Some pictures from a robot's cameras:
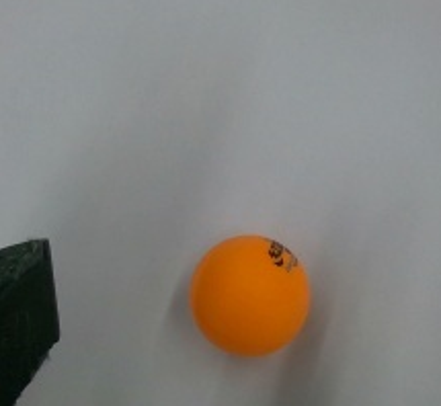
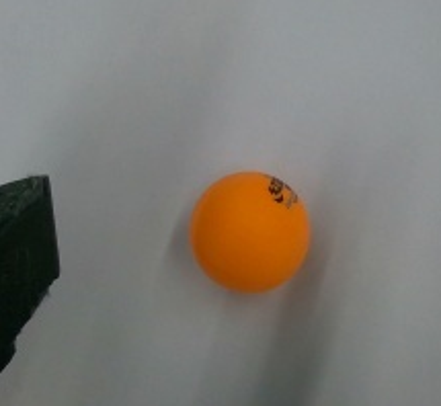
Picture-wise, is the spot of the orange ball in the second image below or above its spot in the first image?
above

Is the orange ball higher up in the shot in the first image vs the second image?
no

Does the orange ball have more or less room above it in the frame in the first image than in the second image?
more

